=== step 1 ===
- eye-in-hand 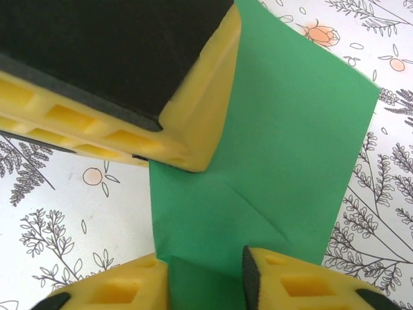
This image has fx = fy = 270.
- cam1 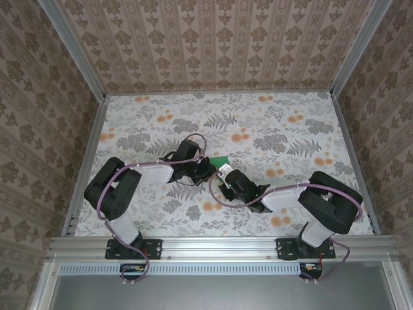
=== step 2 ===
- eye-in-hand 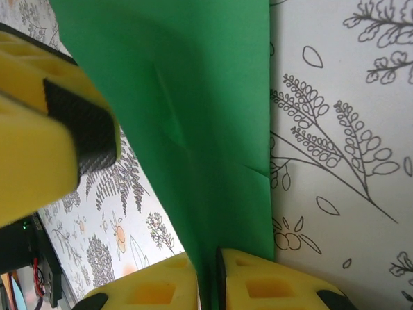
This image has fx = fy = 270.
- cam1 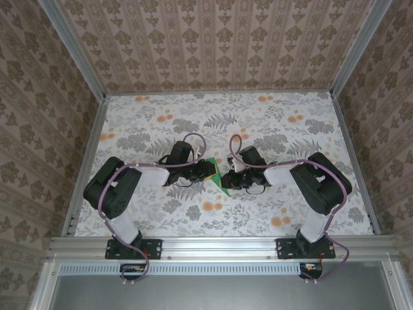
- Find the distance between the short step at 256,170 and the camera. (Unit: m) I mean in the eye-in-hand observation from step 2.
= 0.080
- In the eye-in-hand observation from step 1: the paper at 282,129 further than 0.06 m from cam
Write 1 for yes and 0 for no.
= 1
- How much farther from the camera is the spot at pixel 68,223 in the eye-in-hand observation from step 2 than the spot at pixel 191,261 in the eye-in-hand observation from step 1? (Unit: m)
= 0.175
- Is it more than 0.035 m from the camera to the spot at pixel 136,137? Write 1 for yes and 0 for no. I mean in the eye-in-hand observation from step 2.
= 1
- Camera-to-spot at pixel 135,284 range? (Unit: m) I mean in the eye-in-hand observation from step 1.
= 0.069
